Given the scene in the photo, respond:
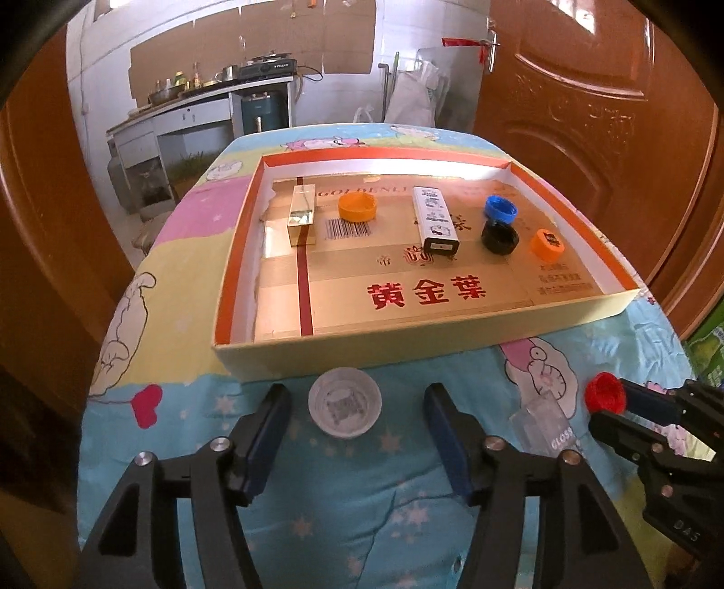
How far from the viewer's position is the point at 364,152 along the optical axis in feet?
0.830

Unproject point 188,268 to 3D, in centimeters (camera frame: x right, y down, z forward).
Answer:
(-12.4, -3.4, 17.1)

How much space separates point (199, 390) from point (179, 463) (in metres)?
0.060

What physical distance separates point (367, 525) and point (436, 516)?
0.029m

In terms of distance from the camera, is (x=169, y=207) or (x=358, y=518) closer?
(x=358, y=518)

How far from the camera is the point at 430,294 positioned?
0.163 meters

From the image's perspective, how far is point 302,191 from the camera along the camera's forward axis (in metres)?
0.199

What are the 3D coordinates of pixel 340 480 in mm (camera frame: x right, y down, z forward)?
(-8, 67, 100)

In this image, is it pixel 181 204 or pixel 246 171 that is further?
pixel 246 171

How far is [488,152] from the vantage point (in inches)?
16.11

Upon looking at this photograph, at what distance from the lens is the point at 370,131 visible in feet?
1.363

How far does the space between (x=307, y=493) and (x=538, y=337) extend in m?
0.153

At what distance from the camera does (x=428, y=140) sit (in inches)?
15.95

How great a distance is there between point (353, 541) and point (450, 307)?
0.434 feet

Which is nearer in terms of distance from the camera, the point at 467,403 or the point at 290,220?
the point at 467,403

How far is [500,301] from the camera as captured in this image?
0.163m

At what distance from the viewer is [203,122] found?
1.071 metres

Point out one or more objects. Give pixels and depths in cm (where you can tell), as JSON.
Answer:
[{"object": "gold box", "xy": [301, 218], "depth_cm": 17.7}, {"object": "white cap", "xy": [345, 408], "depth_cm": 11.3}, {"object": "kitchen counter", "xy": [204, 95]}, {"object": "blue cap", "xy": [500, 210], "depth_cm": 21.8}, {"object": "black cap", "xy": [499, 238], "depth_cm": 18.5}, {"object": "shallow cardboard tray", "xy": [362, 354], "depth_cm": 11.9}]
